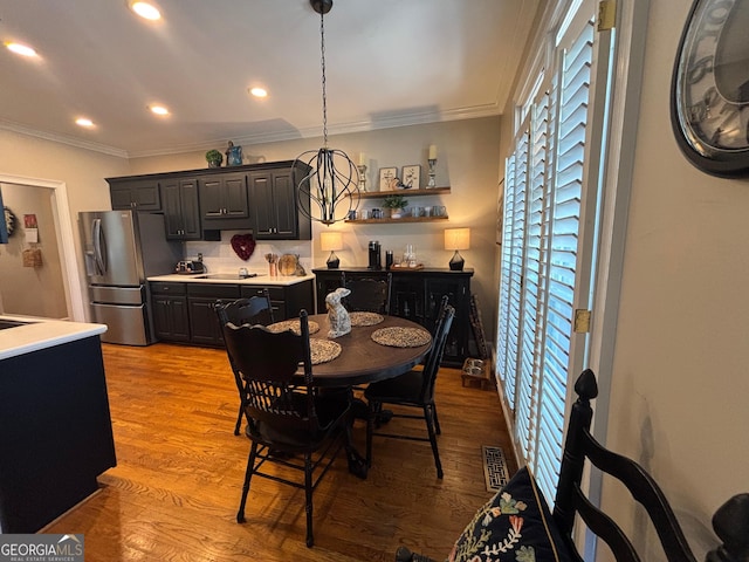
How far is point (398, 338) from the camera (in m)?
1.882
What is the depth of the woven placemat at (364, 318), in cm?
234.2
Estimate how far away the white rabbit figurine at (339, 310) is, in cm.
194.9
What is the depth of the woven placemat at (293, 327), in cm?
212.7
